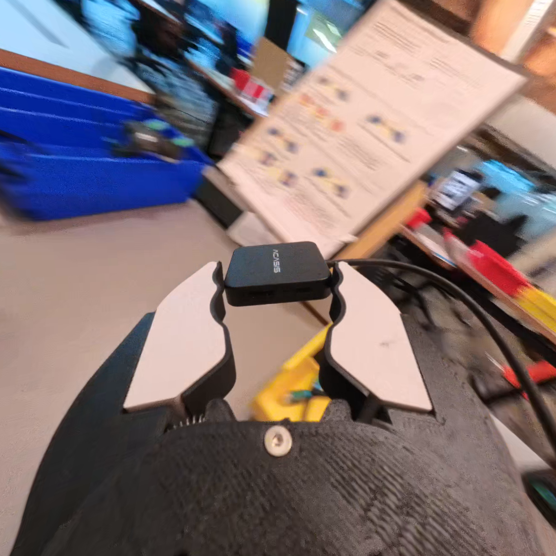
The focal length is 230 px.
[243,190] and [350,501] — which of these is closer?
[350,501]

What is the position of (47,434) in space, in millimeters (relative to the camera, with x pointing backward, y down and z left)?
(-198, 133, 195)

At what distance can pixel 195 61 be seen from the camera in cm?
183.8

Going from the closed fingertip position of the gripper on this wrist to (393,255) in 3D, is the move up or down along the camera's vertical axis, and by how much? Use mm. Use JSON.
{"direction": "up", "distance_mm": 286}

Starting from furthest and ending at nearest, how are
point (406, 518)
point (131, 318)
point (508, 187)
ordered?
point (508, 187)
point (131, 318)
point (406, 518)

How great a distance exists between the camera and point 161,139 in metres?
0.382

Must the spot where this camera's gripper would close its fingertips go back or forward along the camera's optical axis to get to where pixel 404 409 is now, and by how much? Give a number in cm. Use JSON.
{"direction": "back", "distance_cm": 8.4}

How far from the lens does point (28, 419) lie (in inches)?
7.78

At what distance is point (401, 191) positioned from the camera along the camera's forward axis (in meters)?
0.383

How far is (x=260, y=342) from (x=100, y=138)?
519mm

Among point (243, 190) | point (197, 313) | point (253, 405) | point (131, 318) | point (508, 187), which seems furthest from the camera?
point (508, 187)

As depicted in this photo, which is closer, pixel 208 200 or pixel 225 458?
pixel 225 458

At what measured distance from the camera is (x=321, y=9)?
4.811 meters

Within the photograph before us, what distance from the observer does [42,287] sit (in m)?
0.267

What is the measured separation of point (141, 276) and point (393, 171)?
1.417 ft

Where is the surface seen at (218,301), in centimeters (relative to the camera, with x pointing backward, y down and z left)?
(-10.1, 1.0, 2.6)

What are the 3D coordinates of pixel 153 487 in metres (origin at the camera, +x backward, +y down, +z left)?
(-0.043, 0.039, 0.023)

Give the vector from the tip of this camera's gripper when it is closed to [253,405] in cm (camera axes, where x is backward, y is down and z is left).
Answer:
(-12.6, 15.5, 2.8)

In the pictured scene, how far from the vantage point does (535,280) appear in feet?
8.464

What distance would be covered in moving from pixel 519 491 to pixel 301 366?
345mm

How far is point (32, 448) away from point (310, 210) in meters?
0.431

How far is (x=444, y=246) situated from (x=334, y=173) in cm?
174.2

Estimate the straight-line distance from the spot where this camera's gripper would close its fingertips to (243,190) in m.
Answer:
0.351

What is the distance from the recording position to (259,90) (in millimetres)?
1746

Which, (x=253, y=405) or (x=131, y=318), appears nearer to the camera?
(x=253, y=405)

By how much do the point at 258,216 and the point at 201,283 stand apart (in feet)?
1.176

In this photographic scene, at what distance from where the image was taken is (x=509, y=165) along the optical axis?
15.892ft
